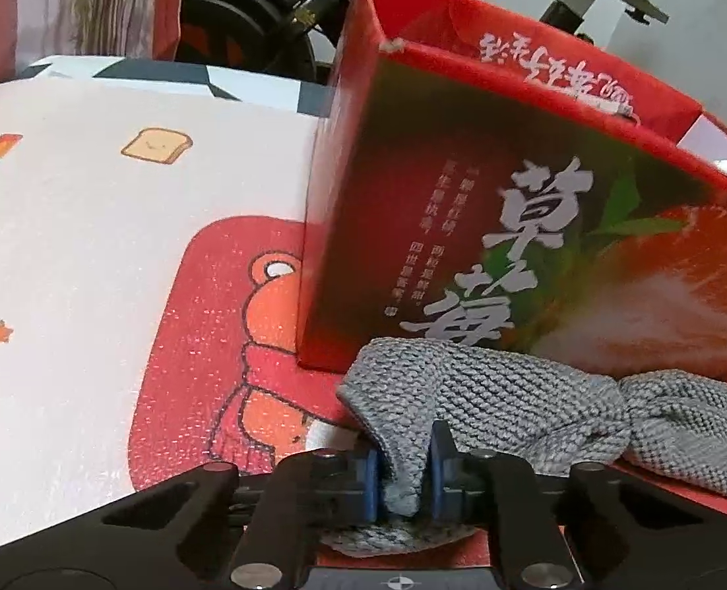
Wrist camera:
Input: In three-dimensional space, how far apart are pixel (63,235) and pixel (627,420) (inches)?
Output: ~10.8in.
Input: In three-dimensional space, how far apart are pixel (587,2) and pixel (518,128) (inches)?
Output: ~33.4in.
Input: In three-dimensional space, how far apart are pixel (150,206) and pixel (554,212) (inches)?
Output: ~8.0in.
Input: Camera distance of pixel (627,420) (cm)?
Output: ~17.6cm.
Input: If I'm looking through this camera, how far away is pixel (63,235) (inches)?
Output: ~8.4in.
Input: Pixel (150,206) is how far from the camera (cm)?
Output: ~24.5cm.
